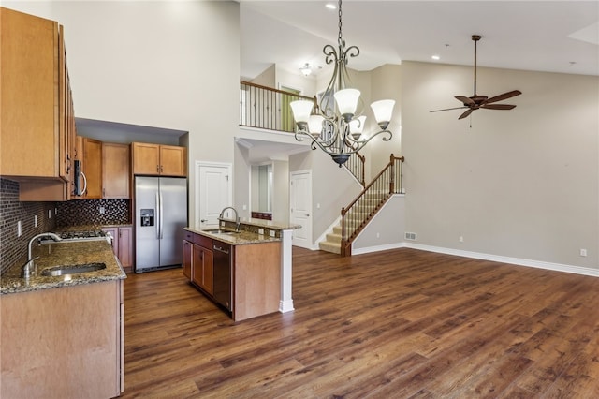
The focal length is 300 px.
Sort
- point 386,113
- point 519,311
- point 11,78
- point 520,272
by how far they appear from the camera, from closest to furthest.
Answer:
point 11,78, point 386,113, point 519,311, point 520,272

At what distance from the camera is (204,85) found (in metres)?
5.95

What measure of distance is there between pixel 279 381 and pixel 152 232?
4.18 metres

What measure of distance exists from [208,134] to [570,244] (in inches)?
289

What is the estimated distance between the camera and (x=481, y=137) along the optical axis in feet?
22.1

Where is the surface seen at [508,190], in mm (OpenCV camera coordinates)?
(4476, -190, 6352)

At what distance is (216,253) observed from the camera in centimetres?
372

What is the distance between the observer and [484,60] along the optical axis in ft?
19.6

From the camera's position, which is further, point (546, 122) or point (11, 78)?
point (546, 122)

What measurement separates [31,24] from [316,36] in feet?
22.5

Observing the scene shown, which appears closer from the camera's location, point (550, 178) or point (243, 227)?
point (243, 227)

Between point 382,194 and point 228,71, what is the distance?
497 centimetres

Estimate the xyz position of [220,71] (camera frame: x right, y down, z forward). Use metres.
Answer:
(-1.63, -2.64, 6.13)

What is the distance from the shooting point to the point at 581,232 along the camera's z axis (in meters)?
5.51

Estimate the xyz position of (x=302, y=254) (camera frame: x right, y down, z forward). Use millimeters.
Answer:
(79, 1326, 7191)

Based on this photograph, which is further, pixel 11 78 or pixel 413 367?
pixel 413 367

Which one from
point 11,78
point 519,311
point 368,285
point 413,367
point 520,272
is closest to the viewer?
point 11,78

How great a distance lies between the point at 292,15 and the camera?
619cm

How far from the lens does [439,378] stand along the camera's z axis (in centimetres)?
235

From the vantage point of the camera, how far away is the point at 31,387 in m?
1.77

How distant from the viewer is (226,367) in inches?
97.1

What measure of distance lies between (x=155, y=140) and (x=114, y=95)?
131 cm

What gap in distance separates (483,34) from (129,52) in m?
5.89
